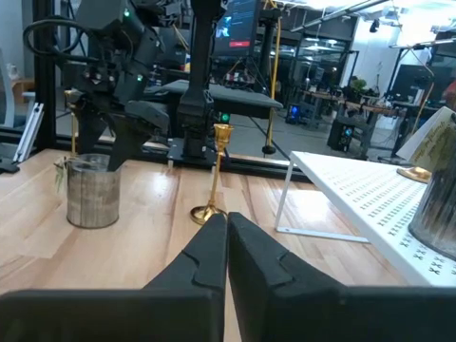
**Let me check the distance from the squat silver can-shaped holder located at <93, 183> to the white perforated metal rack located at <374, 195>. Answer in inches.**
around 13.7 inches

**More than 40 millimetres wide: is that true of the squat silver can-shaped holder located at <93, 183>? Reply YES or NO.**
YES

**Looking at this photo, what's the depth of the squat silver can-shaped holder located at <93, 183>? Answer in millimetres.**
around 421 millimetres

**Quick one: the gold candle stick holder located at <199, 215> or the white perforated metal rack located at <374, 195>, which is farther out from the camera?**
the gold candle stick holder

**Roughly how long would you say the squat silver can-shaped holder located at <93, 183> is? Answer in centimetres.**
around 10.7 centimetres

